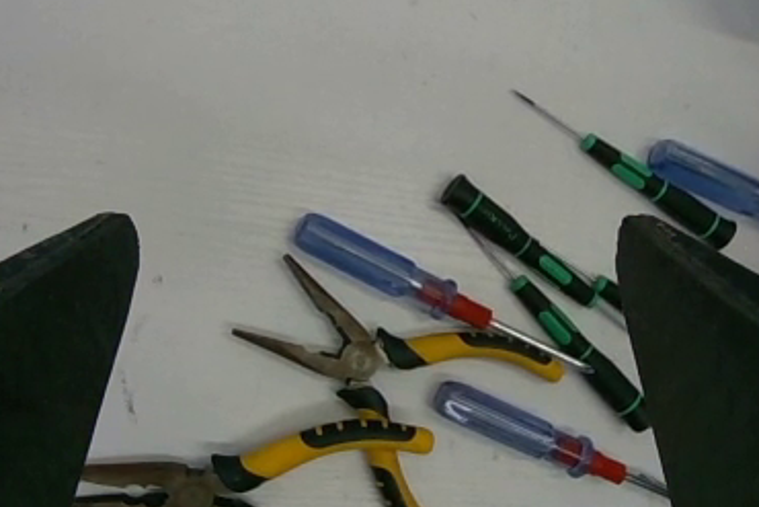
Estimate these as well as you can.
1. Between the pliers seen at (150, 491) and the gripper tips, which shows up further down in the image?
The pliers seen at (150, 491)
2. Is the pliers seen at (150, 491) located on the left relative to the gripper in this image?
Yes
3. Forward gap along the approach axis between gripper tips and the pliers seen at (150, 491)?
~0.016 metres
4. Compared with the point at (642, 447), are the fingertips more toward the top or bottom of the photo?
Top
